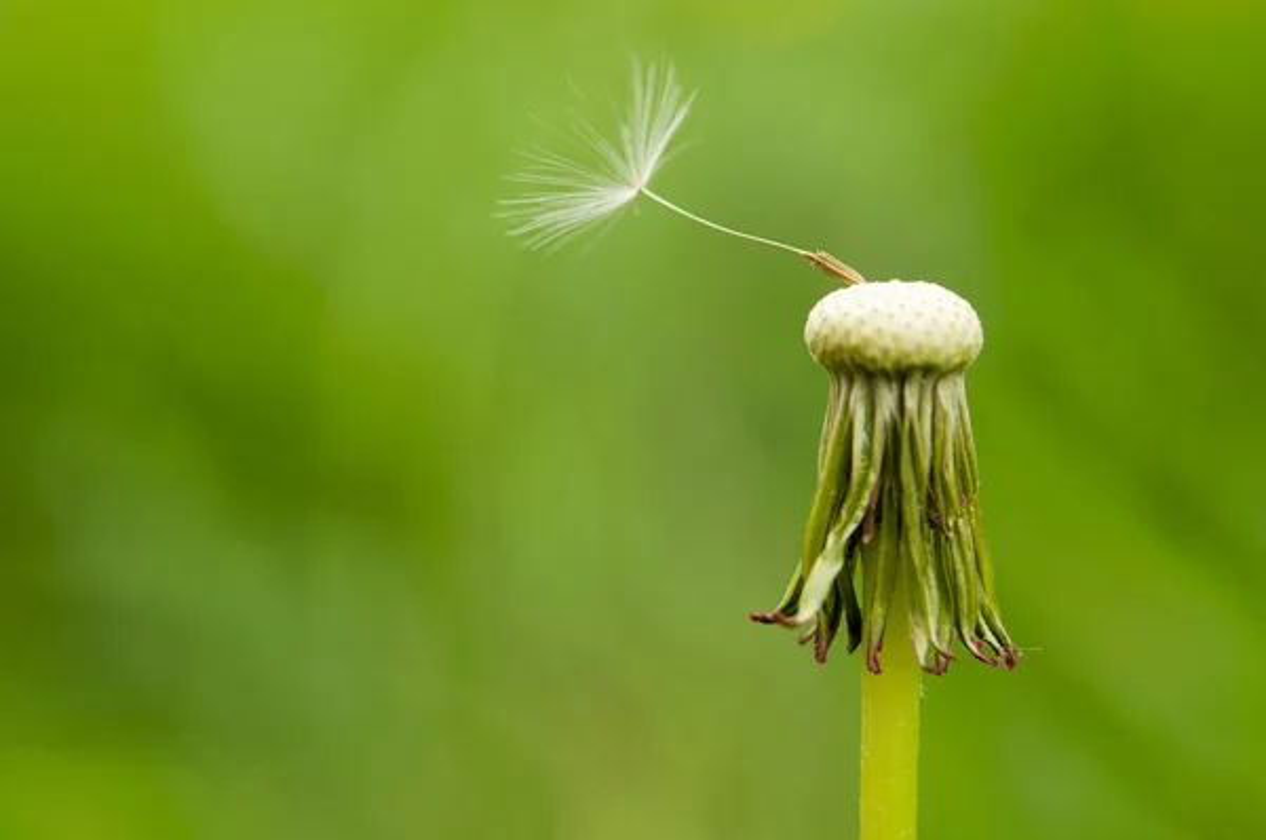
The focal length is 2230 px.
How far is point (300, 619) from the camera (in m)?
0.150
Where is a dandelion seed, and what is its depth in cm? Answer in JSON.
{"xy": [621, 174], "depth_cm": 11.3}
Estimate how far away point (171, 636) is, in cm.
14.9
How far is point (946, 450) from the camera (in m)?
0.086
